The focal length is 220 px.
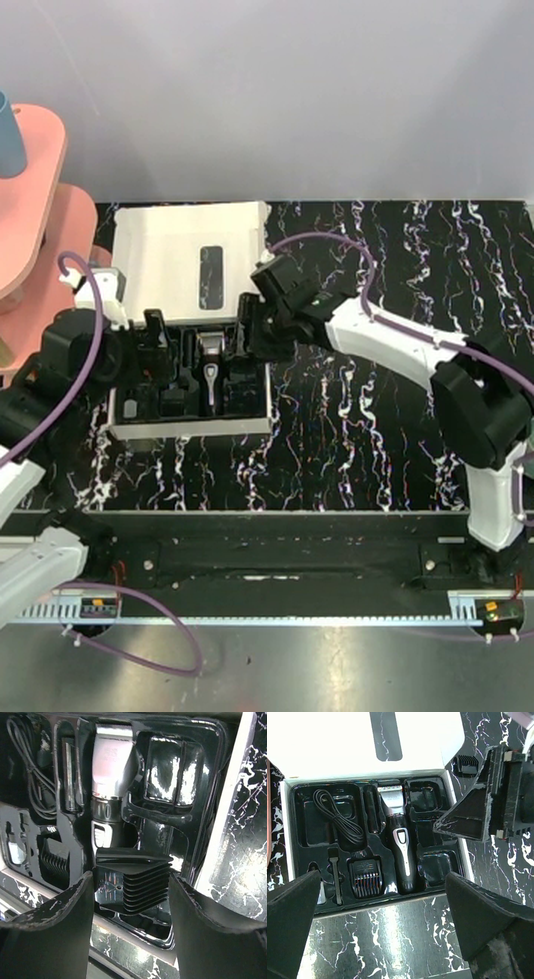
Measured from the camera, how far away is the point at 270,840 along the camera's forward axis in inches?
12.82

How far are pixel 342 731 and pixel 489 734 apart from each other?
0.335m

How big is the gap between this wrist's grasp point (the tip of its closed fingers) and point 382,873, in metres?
0.181

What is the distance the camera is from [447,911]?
396 mm

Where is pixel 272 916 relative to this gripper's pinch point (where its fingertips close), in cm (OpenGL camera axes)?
(-3.9, -0.8, 6.6)

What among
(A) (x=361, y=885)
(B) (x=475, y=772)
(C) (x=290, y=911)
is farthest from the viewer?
(B) (x=475, y=772)

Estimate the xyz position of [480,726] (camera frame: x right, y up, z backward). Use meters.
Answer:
(0.177, 0.265, -0.493)

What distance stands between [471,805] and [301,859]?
23.8 centimetres

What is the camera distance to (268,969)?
80mm

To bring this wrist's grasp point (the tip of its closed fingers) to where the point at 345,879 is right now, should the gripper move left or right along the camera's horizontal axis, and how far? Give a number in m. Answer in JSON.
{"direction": "left", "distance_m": 0.067}

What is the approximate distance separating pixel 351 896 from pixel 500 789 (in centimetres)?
23.2

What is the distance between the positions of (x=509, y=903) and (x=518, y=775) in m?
0.175

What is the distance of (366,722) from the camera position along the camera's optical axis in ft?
1.157

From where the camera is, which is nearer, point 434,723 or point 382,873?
point 382,873

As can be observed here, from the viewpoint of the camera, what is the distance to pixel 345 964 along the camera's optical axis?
1.103 feet

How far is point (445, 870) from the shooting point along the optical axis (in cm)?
36.1

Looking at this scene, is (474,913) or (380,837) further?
(380,837)

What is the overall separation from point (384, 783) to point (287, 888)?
29.0 cm

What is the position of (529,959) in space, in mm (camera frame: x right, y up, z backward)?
(39, -34, -67)

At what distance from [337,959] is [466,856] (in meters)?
0.265

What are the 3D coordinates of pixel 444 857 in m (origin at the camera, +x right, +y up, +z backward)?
(0.073, -0.020, -0.365)

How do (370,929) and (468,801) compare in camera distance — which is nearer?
(468,801)

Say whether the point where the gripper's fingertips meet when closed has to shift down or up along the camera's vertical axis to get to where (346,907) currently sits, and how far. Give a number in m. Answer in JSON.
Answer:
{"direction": "down", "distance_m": 0.067}

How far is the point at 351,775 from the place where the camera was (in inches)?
13.25

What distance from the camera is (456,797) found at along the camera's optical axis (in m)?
0.444

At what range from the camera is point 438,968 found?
37.3cm

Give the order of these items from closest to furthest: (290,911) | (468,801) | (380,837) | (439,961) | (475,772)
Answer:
(290,911) → (468,801) → (380,837) → (439,961) → (475,772)
